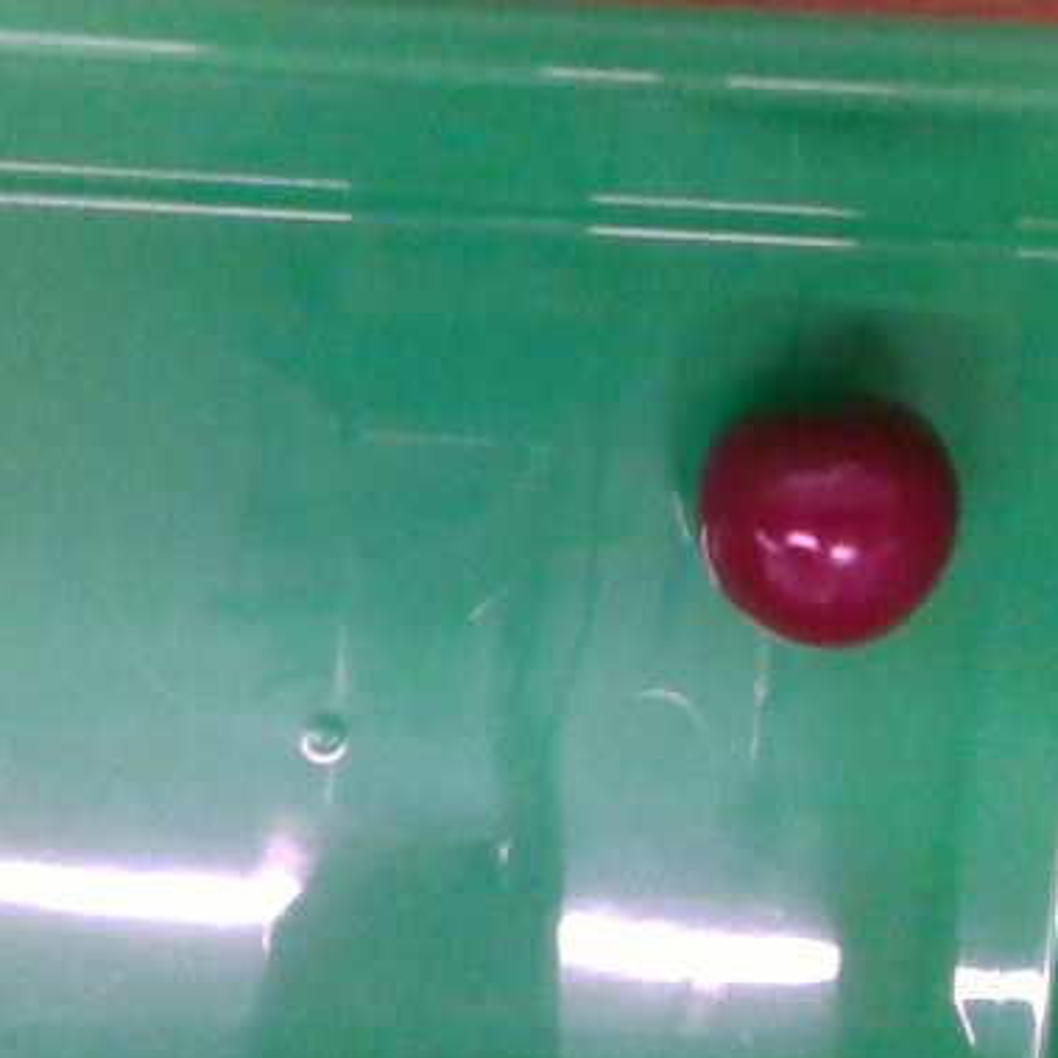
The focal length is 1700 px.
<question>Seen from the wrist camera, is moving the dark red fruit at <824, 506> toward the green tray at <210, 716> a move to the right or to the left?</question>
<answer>Left</answer>
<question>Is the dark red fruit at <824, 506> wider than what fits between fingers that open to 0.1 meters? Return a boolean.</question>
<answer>False</answer>
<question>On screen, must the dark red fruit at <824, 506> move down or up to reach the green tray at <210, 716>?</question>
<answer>Down</answer>
